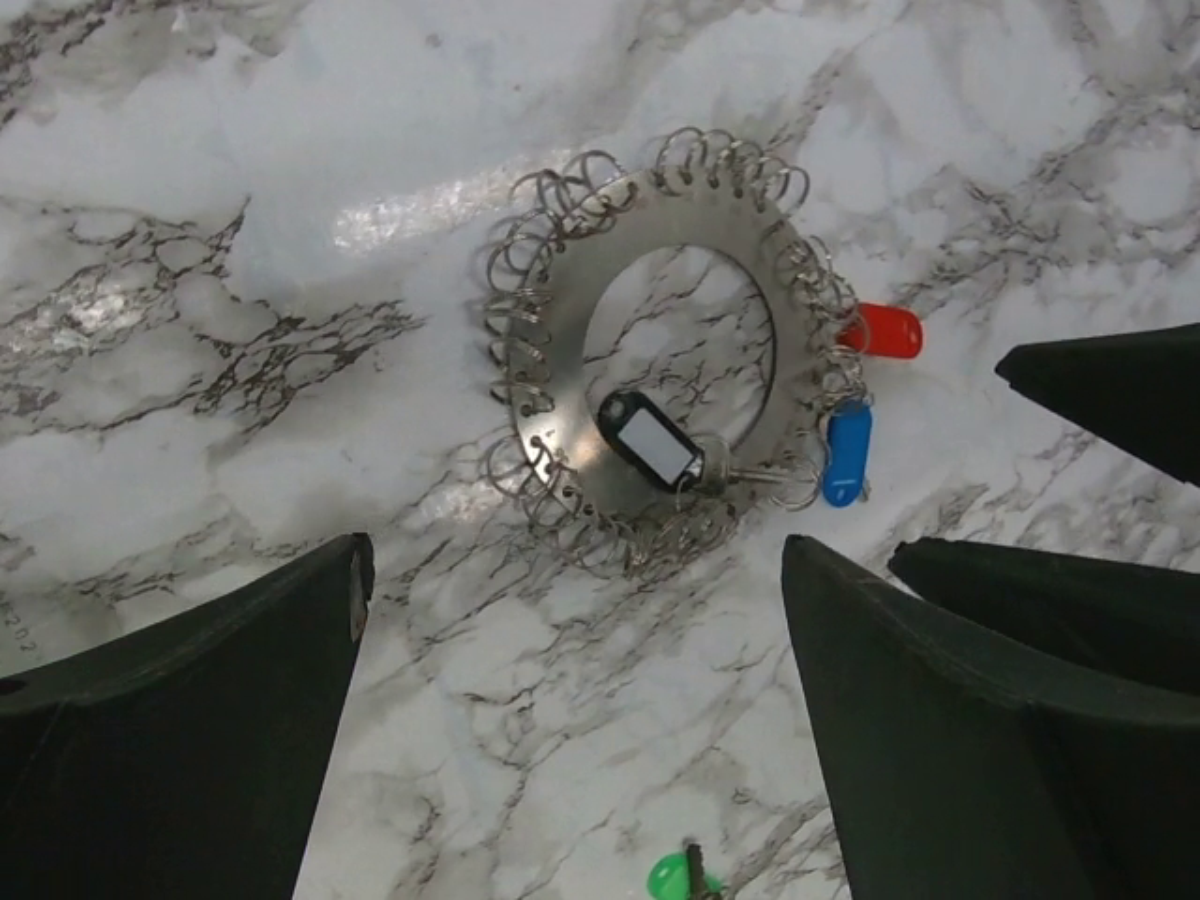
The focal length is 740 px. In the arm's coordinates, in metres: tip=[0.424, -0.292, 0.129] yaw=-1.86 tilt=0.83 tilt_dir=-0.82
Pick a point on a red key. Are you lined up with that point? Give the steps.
Red key: at (889, 329)
Where the gripper would land if lowered straight down: (428, 465)
Offset right in the picture ≈ 0.200 m
Offset up in the picture ≈ 0.043 m
Picture right, in the arm's axes = (cos(yaw), sin(yaw)) = (cos(-1.86), sin(-1.86)) = (-0.285, -0.958)
Picture up, in the arm's axes = (-sin(yaw), cos(yaw)) = (0.958, -0.285)
Move = offset right * picture right + offset up * picture up = 0.200 * (-0.285, -0.958) + 0.043 * (0.958, -0.285) = (-0.016, -0.204) m
Target = tip + move = (0.424, -0.292) + (-0.016, -0.204) = (0.408, -0.496) m
Distance to move = sqrt((-0.016)^2 + (-0.204)^2) = 0.205 m
Lined up (within 0.02 m)? 0.205 >= 0.02, so no
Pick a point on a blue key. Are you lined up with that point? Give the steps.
Blue key: at (844, 479)
Where the gripper would land if lowered straight down: (428, 465)
Offset right in the picture ≈ 0.184 m
Offset up in the picture ≈ -0.023 m
Picture right, in the arm's axes = (cos(yaw), sin(yaw)) = (cos(-1.86), sin(-1.86)) = (-0.285, -0.958)
Picture up, in the arm's axes = (-sin(yaw), cos(yaw)) = (0.958, -0.285)
Move = offset right * picture right + offset up * picture up = 0.184 * (-0.285, -0.958) + (-0.023) * (0.958, -0.285) = (-0.074, -0.170) m
Target = tip + move = (0.424, -0.292) + (-0.074, -0.170) = (0.350, -0.462) m
Distance to move = sqrt((-0.074)^2 + (-0.170)^2) = 0.185 m
Lined up (within 0.02 m)? 0.185 >= 0.02, so no
